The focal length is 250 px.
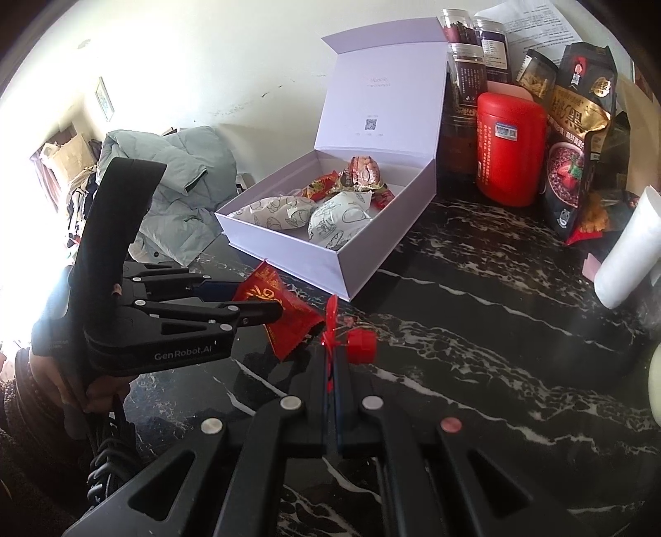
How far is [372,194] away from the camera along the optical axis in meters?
0.306

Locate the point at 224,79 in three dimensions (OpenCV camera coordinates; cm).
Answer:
(-34.3, -68.5, 58.3)

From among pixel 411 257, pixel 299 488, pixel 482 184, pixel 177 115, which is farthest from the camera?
pixel 177 115

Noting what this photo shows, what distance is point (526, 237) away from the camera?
24.0cm

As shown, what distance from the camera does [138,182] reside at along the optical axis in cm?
8.2

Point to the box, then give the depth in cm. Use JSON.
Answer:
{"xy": [360, 264], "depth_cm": 23.2}

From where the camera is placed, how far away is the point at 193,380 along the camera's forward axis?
0.712 feet

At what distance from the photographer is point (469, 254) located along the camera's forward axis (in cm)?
24.4

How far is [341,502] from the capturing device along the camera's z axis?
125mm

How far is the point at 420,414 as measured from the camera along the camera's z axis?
0.156 metres

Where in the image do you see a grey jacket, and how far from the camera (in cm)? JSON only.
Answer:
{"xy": [182, 182], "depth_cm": 65.5}

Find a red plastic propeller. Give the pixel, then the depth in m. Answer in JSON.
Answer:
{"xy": [332, 318], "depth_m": 0.135}

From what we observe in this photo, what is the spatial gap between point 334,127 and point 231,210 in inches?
8.97

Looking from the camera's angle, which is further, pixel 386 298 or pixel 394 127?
pixel 394 127

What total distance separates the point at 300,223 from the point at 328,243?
61 millimetres

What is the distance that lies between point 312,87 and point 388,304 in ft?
1.986

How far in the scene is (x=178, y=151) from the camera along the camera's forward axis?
0.661 metres

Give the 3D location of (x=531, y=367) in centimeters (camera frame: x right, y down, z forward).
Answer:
(16.4, 6.6, 14.9)

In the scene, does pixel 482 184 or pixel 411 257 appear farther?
pixel 482 184

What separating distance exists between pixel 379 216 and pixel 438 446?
0.202 meters
